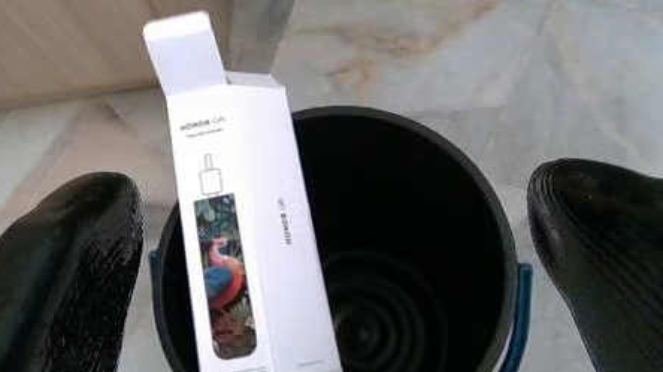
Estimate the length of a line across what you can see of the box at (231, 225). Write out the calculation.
True span ≈ 10.7 cm
Edges: (184, 233), (309, 213)
Span in the image = sqrt((309 - 184)^2 + (233 - 213)^2) = 127 px
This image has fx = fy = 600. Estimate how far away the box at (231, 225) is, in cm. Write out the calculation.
Depth = focal length * true span / span in the image = 600 * 10.7 / 127 = 50.6 cm
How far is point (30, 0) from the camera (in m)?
0.719
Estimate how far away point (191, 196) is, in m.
0.512
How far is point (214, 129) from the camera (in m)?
0.528
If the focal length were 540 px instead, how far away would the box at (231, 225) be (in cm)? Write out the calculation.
Depth = focal length * true span / span in the image = 540 * 10.7 / 127 = 45.5 cm
